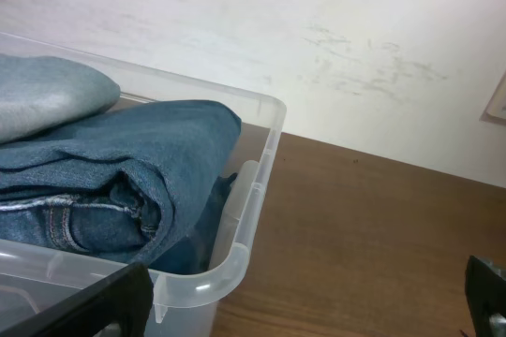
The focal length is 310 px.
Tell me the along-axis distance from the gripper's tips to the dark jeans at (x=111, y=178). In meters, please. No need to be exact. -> 0.07 meters
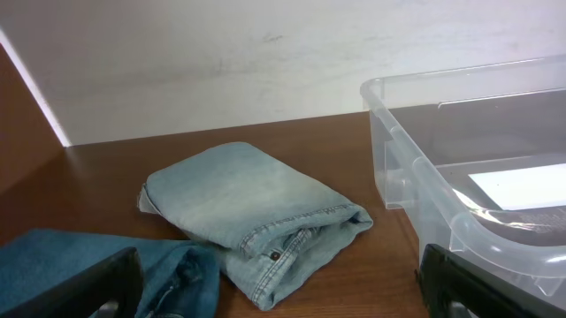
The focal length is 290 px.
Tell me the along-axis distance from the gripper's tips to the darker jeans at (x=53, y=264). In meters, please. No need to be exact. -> 0.12 meters
